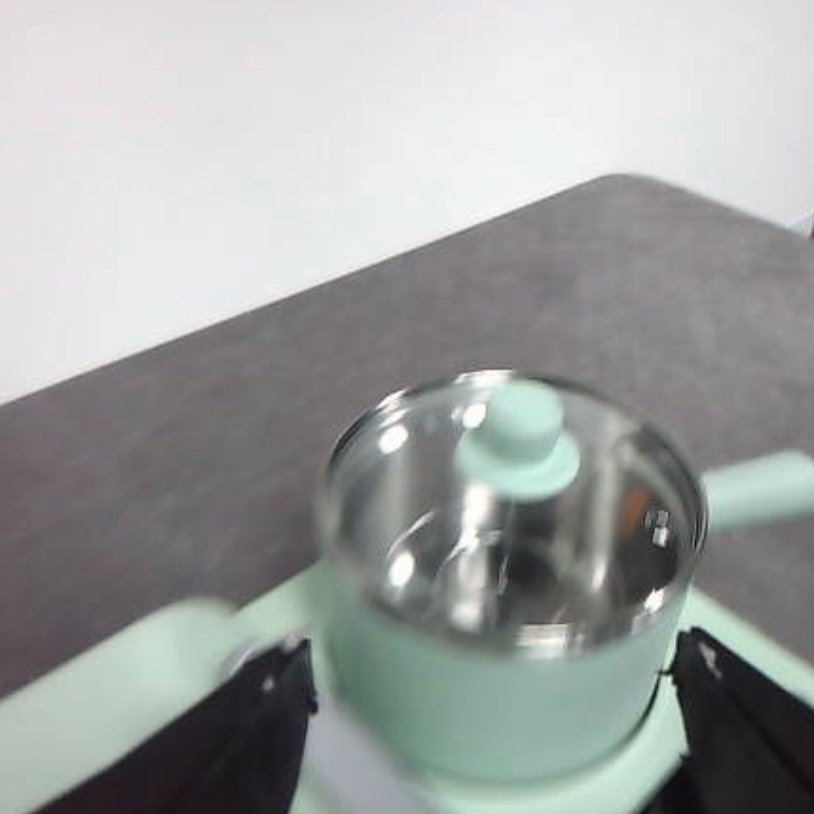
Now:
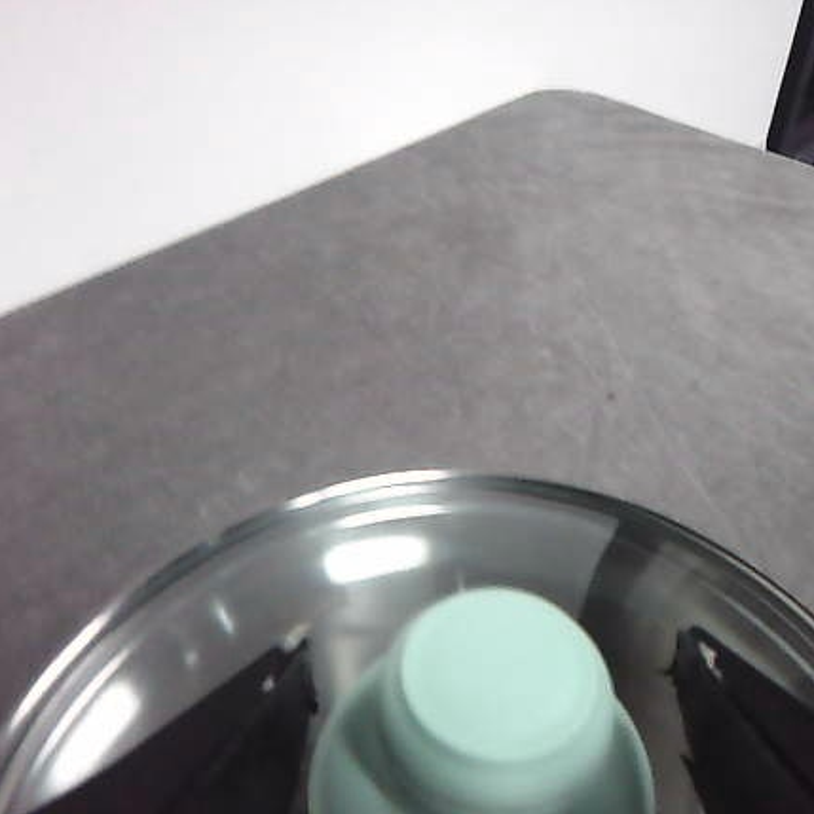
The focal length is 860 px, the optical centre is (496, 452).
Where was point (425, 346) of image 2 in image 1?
[508, 349]
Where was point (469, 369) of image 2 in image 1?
[537, 365]
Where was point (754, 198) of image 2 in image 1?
[762, 260]
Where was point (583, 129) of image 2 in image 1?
[638, 205]
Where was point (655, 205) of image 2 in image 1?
[685, 263]
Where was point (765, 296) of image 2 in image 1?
[756, 330]
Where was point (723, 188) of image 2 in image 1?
[740, 252]
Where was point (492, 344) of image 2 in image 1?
[554, 351]
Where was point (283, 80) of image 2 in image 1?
[422, 168]
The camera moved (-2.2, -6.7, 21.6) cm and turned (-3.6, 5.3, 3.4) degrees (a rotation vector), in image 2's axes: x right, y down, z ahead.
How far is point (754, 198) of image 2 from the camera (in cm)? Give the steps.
Same point in image 1: (762, 260)
Lens distortion: small
With the camera's turn undone = (762, 260) rotated by (3.6, -5.3, -3.4) degrees = (667, 194)
Shift in x = 667 - 754 = -87 px
Pixels from centre = 667 - 496 = 171 px
Depth = (focal length * move right - pixels from centre * move ahead) / shift = (860 * (-2.2) - 171 * 21.6) / (-87) = (-1892 - 3693.6) / (-87) = -5585.6 / (-87) = 64.2 cm
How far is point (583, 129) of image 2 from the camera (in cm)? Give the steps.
Same point in image 1: (638, 205)
Lens distortion: small
With the camera's turn undone = (638, 205) rotated by (3.6, -5.3, -3.4) degrees = (543, 142)
Shift in x = 543 - 583 = -40 px
Pixels from centre = 543 - 496 = 47 px
Depth = (focal length * move right - pixels from centre * move ahead) / shift = (860 * (-2.2) - 47 * 21.6) / (-40) = (-1892 - 1015.2) / (-40) = -2907.2 / (-40) = 72.7 cm
